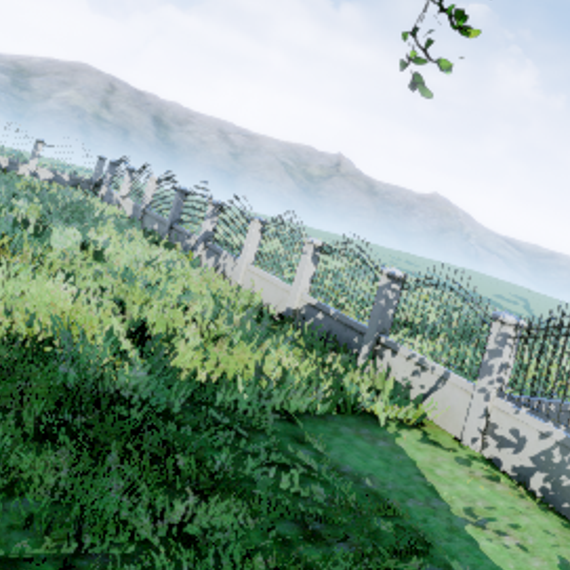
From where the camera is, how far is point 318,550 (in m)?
7.27

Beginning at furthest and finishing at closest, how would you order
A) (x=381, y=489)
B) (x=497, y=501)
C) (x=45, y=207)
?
(x=45, y=207), (x=497, y=501), (x=381, y=489)

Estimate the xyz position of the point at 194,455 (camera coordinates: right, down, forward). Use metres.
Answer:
(-1.00, 1.82, 8.35)

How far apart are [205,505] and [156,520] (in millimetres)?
587

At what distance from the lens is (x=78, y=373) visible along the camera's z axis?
8937 mm

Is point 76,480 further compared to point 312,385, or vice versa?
point 312,385

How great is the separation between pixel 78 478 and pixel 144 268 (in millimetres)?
11511

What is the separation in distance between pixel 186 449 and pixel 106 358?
2.35 meters

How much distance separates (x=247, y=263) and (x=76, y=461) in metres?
12.6

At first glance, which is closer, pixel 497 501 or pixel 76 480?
pixel 76 480

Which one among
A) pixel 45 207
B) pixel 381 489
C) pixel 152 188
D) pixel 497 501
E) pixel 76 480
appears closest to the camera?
pixel 76 480

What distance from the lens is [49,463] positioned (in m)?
6.85

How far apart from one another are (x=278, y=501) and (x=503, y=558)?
2647 millimetres

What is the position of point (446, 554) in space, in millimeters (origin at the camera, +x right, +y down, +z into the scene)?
(1791, 2791, 7962)

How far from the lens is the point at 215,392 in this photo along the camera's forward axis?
36.0 feet

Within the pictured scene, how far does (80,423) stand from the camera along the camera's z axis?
8.16 metres

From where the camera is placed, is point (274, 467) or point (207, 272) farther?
point (207, 272)

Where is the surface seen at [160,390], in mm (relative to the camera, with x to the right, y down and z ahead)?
(-1755, 1385, 10411)

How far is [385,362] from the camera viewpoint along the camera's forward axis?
1423cm

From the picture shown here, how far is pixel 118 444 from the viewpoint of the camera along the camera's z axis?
773 centimetres

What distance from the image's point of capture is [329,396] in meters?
11.8

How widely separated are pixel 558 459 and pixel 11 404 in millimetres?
7693

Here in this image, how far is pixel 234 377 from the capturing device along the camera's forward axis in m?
11.2
